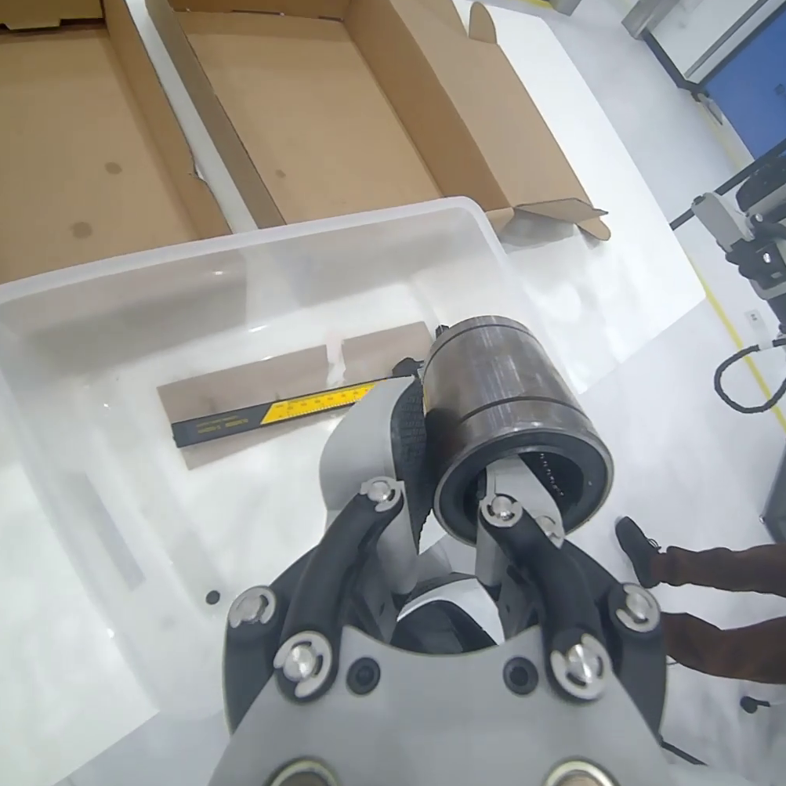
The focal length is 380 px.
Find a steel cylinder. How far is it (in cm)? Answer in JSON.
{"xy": [508, 388], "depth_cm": 11.6}
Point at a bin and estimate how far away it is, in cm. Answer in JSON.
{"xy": [181, 255], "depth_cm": 17.8}
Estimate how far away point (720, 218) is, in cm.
29.1
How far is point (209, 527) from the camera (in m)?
0.237
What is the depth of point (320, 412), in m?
0.282
